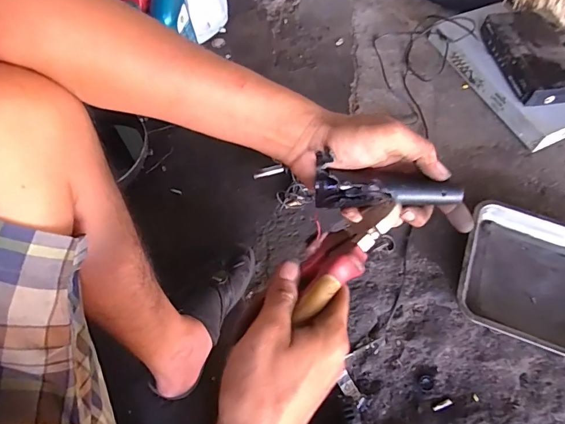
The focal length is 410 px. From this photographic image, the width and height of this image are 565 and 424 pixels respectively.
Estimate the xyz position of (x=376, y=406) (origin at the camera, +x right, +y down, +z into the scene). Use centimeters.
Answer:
(16.2, 33.3, 69.0)

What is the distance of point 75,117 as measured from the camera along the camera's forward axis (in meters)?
0.344

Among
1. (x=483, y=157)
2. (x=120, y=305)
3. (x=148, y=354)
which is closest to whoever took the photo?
(x=120, y=305)

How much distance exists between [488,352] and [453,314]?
8.7 centimetres

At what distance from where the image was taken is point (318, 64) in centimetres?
106.3

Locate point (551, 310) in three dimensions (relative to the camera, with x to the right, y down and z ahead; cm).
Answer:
(50.9, 18.6, 74.4)

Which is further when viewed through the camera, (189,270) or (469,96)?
(469,96)

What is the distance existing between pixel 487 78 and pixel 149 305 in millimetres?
938

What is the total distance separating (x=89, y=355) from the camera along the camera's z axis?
1.253 ft

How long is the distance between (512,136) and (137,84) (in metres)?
0.900

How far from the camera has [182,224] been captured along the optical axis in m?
0.876

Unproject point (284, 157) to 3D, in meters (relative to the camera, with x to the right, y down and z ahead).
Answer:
(0.002, -0.049, 0.373)

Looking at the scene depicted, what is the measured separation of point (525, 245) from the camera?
80.1 centimetres

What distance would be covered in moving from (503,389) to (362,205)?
561 millimetres

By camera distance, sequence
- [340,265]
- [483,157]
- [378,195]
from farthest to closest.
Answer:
1. [483,157]
2. [378,195]
3. [340,265]

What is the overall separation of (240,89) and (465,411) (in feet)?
2.148

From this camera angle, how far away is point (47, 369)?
1.099 feet

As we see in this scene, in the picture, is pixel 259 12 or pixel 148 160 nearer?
pixel 148 160

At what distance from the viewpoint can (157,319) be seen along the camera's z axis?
0.525 metres

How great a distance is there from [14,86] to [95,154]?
7.9 cm

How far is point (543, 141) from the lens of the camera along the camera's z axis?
3.050 ft

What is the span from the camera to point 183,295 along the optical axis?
2.361 ft
